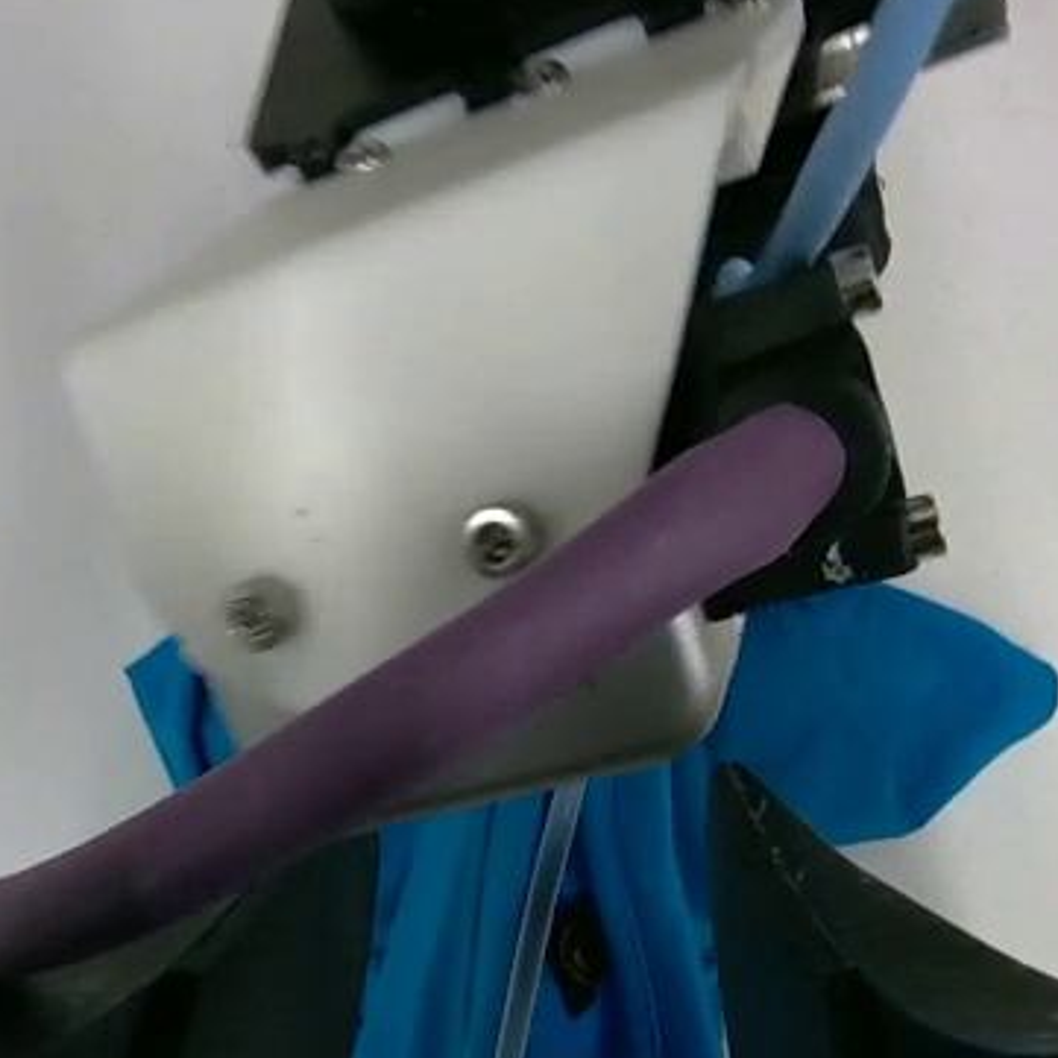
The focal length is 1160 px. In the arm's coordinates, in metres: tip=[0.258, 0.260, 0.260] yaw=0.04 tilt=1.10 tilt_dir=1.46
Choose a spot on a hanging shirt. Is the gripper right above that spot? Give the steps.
Hanging shirt: pixel (871, 710)
Where the gripper would land: (542, 794)
Offset right in the picture ≈ 0.183 m
Offset up in the picture ≈ 0.049 m
Picture right, in the arm's axes = (cos(yaw), sin(yaw)) = (cos(0.04), sin(0.04)) = (0.999, 0.040)
Picture up, in the arm's axes = (-sin(yaw), cos(yaw)) = (-0.040, 0.999)
Move = offset right · picture right + offset up · picture up = 0.183 · (0.999, 0.040) + 0.049 · (-0.040, 0.999) = (0.181, 0.056) m
New position = tip + move = (0.258, 0.260) + (0.181, 0.056) = (0.439, 0.316) m
Length of the move = √(0.181² + 0.056²) = 0.189 m
Lined up (within 0.02 m)? 0.189 ≥ 0.02, so no
